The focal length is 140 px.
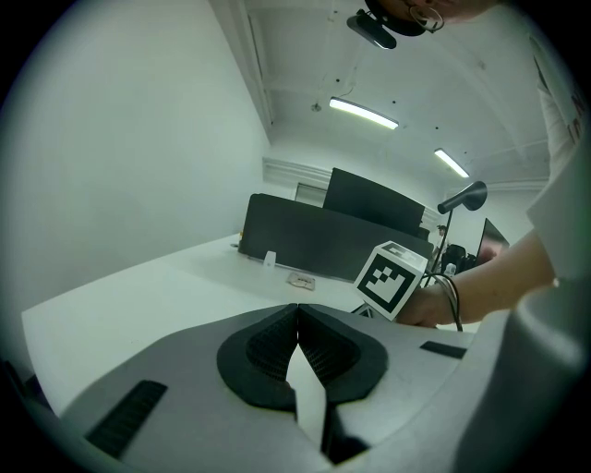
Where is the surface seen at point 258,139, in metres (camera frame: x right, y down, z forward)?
(-0.743, -1.868, 2.320)

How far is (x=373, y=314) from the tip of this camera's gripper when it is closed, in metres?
0.10

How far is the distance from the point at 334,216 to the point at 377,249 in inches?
13.45

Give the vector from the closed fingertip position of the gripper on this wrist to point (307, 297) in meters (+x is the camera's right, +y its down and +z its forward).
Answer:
(0.023, 0.119, 0.254)

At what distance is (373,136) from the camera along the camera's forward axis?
2.63m

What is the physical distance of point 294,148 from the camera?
3102mm

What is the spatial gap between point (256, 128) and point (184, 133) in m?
1.73

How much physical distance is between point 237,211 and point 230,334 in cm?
249.4

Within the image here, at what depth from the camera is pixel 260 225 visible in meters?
0.50

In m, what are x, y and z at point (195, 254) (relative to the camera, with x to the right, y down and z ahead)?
(-0.354, 0.066, 0.422)

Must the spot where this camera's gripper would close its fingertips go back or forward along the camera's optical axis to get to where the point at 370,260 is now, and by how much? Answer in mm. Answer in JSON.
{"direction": "forward", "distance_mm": 50}

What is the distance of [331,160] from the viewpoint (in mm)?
3086

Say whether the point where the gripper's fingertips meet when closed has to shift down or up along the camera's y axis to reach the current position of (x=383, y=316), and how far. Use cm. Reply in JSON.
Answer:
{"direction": "down", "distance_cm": 4.1}

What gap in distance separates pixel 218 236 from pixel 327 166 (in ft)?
9.24

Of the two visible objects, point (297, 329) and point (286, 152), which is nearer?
point (297, 329)

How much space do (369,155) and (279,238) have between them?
3.74 m

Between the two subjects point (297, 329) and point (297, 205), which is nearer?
point (297, 329)

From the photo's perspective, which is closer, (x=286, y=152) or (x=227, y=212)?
(x=227, y=212)

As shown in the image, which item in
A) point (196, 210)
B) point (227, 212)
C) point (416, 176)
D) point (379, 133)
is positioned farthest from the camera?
point (416, 176)

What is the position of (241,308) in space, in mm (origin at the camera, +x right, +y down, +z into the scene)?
(-114, 151, 259)

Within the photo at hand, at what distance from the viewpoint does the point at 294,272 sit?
51.8 cm

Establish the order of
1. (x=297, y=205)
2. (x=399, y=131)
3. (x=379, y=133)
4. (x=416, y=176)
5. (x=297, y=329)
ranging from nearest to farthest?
(x=297, y=329), (x=297, y=205), (x=399, y=131), (x=379, y=133), (x=416, y=176)

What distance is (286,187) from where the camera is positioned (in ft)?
11.49

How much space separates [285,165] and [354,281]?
3.14m

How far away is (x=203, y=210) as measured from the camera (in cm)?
136.6

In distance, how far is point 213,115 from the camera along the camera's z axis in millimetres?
1034

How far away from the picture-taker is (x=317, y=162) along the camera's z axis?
3.12 metres
